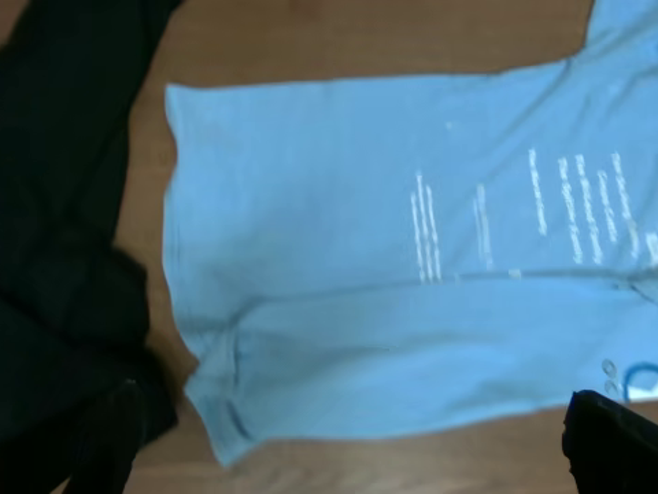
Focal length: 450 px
### How much reach is still needed along the approach axis to get level with the light blue T-shirt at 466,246?
Options: 0.115 meters | 0.339 meters | 0.067 meters | 0.197 meters
0.339 meters

### Please say if the cloth at 30,290 is on the left or right of the tool.
Options: right | left
left

### 0.6 meters forward along the gripper axis — would that still leave it short of the cloth at 30,290?
Options: Yes | No
No

### How far do I shift left or right to line up with the light blue T-shirt?
Options: left 0.112 meters | right 0.112 meters
right 0.112 meters

